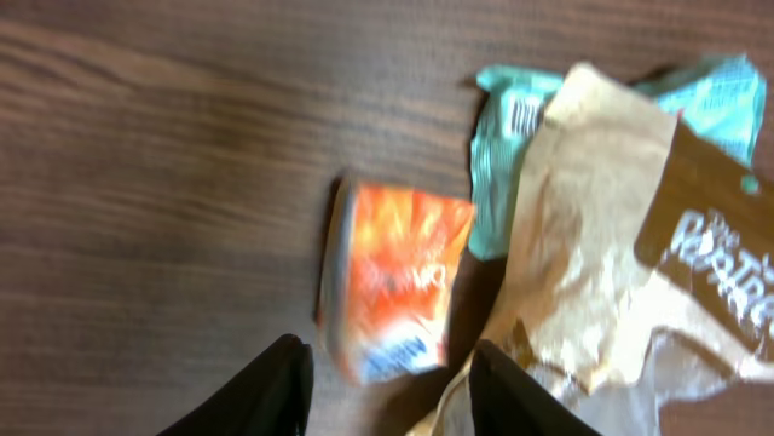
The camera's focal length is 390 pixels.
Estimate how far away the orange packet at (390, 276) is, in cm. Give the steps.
Actual size: about 7.8 cm
Opposite edges: (370, 381), (408, 187)
Size in pixels = sqrt((408 - 370)^2 + (381 - 187)^2) = 198 px
Distance from the camera = focal length * actual size / size in pixels = 390 * 7.8 / 198 = 15.4 cm
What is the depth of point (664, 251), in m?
0.12
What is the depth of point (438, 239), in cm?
15.2
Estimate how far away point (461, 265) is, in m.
0.18
